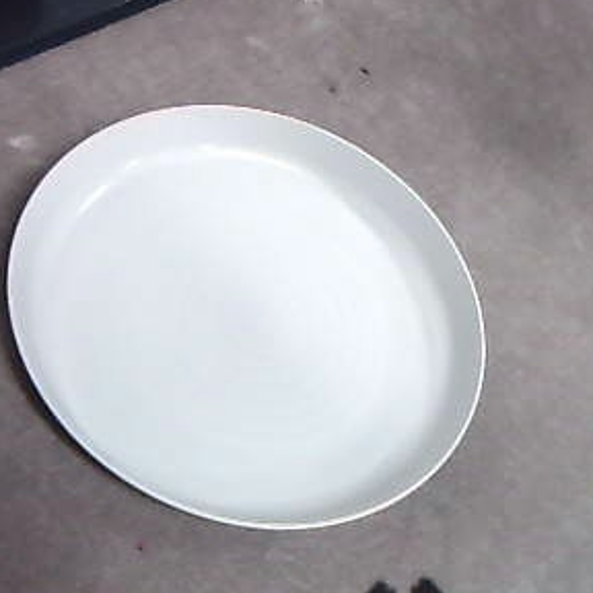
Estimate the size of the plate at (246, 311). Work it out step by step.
True size ≈ 18.7 cm
Opposite edges: (25, 207), (465, 427)
Size in the image = √((465 − 25)² + (427 − 207)²) = 492 px
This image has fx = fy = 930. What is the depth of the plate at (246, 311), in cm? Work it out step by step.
Distance from the camera = focal length × true size / size in the image = 930 × 18.7 / 492 = 35.3 cm
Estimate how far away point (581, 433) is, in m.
0.419
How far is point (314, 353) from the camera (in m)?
0.379
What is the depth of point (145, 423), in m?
0.338
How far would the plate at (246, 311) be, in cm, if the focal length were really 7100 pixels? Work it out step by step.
Distance from the camera = focal length × true size / size in the image = 7100 × 18.7 / 492 = 269.9 cm
